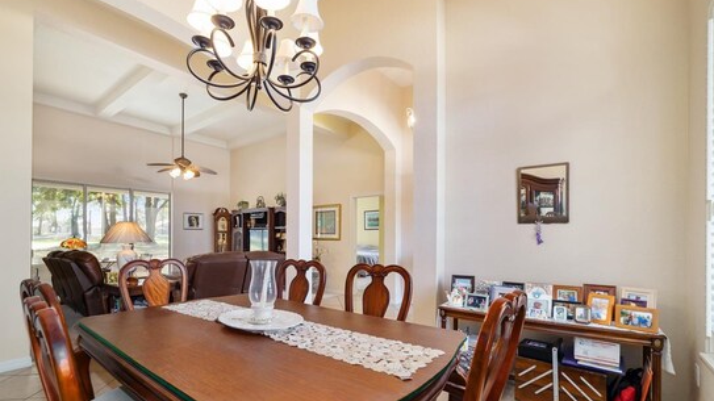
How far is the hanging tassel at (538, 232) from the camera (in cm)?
258.6
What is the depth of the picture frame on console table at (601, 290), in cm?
231.6
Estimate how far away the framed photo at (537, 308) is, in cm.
233.2
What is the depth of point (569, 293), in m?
2.385
